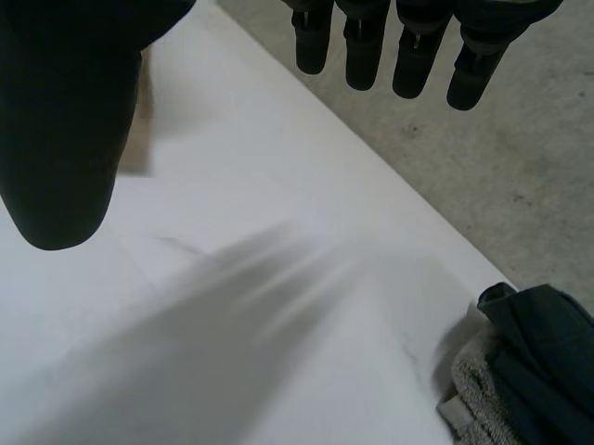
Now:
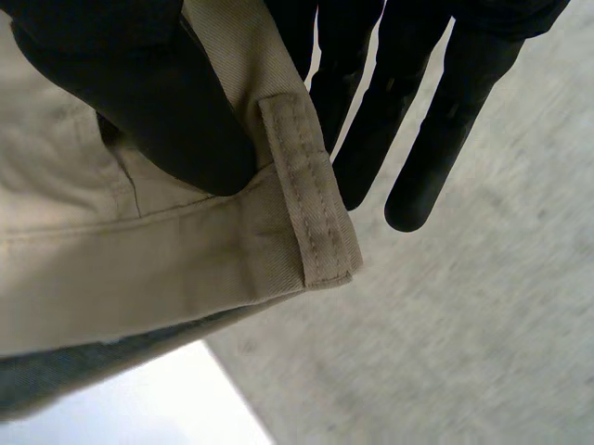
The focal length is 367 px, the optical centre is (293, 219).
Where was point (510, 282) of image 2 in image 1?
out of view
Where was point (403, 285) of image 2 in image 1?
out of view
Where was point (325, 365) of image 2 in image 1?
[509, 132]
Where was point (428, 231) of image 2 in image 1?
out of view
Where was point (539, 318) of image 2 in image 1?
out of view
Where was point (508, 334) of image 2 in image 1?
out of view
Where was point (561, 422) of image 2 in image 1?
out of view
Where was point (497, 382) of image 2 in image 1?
out of view
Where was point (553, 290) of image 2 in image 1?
out of view
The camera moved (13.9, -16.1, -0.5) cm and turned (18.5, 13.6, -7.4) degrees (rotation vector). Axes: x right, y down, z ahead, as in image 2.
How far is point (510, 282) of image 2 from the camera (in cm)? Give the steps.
In image 1: out of view, so can't triangulate
Estimated depth ≈ 56.4 cm
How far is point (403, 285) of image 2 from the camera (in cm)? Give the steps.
In image 1: out of view, so can't triangulate
Estimated depth ≈ 61.5 cm
